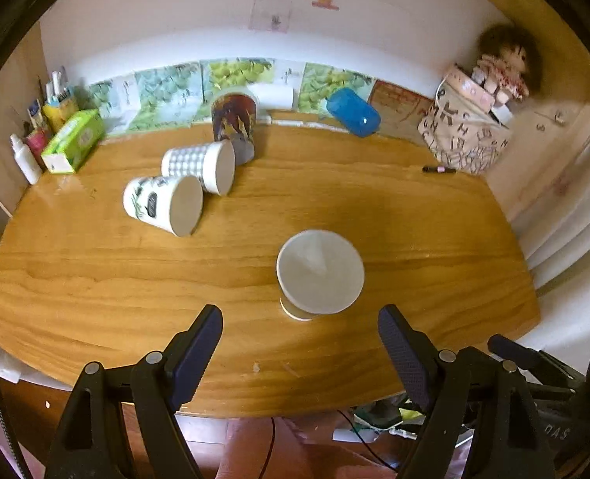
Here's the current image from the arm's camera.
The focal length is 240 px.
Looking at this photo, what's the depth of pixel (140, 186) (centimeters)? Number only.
22.6

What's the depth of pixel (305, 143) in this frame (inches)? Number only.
15.4

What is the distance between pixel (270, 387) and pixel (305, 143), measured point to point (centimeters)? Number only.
36.6

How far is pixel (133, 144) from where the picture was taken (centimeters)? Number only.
33.8

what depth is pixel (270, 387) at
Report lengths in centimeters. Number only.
20.0

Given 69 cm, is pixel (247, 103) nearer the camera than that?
Yes

